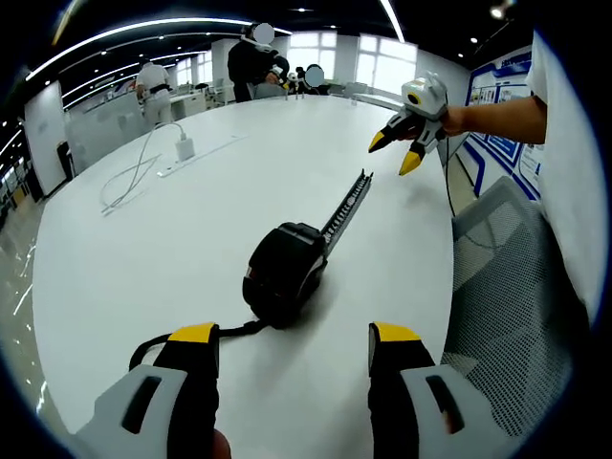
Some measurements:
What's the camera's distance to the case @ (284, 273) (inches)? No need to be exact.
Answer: 5 in
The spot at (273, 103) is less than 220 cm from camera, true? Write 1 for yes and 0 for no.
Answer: 1
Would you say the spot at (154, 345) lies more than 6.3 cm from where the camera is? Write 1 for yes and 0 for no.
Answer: 1
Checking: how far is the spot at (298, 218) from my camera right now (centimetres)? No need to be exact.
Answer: 30 cm
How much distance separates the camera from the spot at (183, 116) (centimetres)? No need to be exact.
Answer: 222 cm
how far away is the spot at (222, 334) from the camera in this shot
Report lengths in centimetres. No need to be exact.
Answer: 16 cm
